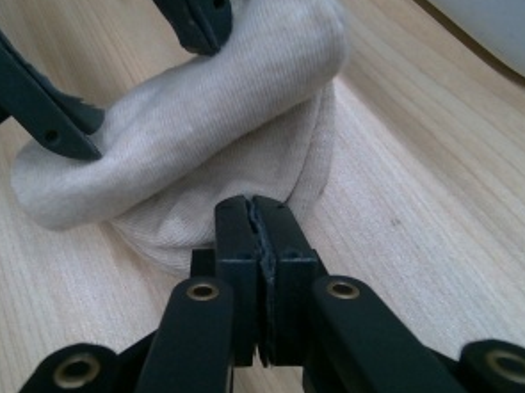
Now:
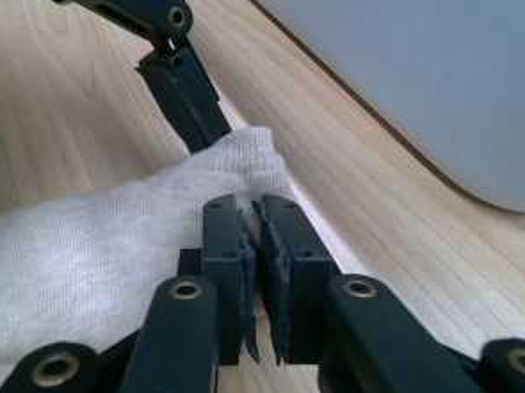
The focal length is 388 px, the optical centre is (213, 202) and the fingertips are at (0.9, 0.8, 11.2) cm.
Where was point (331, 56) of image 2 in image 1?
out of view
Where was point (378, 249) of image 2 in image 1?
[426, 139]
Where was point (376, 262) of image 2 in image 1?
[424, 151]
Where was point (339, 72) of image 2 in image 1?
out of view
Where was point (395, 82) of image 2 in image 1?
out of view
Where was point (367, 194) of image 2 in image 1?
[415, 86]
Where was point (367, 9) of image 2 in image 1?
out of view
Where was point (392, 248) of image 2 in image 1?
[441, 137]
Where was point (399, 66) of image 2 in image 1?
out of view
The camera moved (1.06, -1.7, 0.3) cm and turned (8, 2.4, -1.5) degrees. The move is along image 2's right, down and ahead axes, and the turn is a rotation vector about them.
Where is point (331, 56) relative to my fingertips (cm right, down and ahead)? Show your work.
Match in image 1: out of view, so can't triangulate
Depth ≈ 16.0 cm
Right of the camera = (x - centre x) * depth / focal length = (331 - 213) * 16.0 / 388 = 4.9 cm
Down from the camera = (y - centre y) * depth / focal length = (56 - 202) * 16.0 / 388 = -6.0 cm
From the fingertips = (right, down, depth) - fingertips = (4.9, -6.0, 16.0) - (0.9, 0.8, 11.2) = (4.0, -6.8, 4.8) cm
Is that point where the fingertips would close? no
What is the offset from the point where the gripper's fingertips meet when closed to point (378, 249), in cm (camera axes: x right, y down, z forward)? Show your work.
Match in image 1: (426, 139)
Lens distortion: small
With the camera's turn undone = (426, 139) rotated by (-8, -2.4, 1.5) degrees = (404, 200)
Parallax in y = 200 - 249 = -49 px
Pixels from centre = 200 - 202 = -2 px
Depth = (focal length * move down - pixels from centre * move ahead) / parallax = (388 * (-1.7) - (-2) * 0.3) / (-49) = (-659.6 - (-0.6)) / (-49) = -659 / (-49) = 13.4 cm
Right of the camera = (x - centre x) * depth / focal length = (378 - 213) * 13.4 / 388 = 5.7 cm
Down from the camera = (y - centre y) * depth / focal length = (249 - 202) * 13.4 / 388 = 1.6 cm
From the fingertips = (right, down, depth) - fingertips = (5.7, 1.6, 13.4) - (0.9, 0.8, 11.2) = (4.8, 0.8, 2.2) cm
Is that point where the fingertips would close? no
